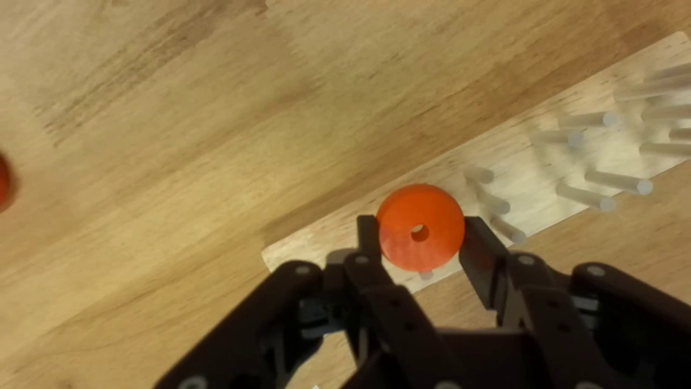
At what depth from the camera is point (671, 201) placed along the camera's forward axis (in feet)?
0.636

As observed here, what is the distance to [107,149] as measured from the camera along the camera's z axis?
0.665 feet

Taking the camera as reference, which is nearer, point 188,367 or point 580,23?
point 188,367

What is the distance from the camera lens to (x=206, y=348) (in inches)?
3.45

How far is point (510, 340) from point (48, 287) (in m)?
0.235

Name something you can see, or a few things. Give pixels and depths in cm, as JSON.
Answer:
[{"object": "orange disk", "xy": [420, 214], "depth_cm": 15.7}]

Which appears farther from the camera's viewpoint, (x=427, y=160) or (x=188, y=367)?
(x=427, y=160)

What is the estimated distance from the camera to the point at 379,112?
0.194 meters

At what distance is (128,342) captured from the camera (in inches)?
8.55

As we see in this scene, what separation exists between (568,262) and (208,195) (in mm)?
186

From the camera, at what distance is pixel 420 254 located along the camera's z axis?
16.1cm

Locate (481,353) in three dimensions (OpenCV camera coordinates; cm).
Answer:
(3.0, 3.5, 8.9)

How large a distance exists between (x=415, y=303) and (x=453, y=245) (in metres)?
0.069

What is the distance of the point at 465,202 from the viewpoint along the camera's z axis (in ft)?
0.613

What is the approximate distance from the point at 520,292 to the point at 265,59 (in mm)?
154

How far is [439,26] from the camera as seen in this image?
7.37 inches

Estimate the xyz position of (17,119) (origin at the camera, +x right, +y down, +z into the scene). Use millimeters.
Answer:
(-169, -39, 203)

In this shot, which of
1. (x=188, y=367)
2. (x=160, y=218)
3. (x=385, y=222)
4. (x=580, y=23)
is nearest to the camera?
(x=188, y=367)
